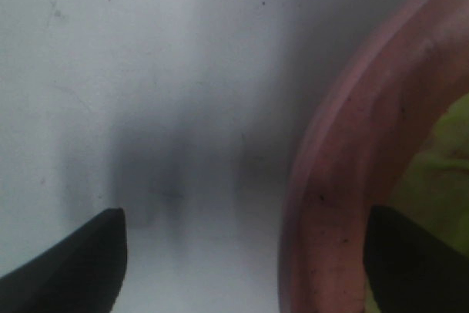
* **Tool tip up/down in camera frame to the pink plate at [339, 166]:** up
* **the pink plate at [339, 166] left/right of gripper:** right
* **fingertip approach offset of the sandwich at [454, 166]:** 6 mm
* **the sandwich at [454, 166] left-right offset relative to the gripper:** right: 64 mm
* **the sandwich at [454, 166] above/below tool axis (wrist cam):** up: 21 mm
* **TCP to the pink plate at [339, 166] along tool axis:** 13 mm
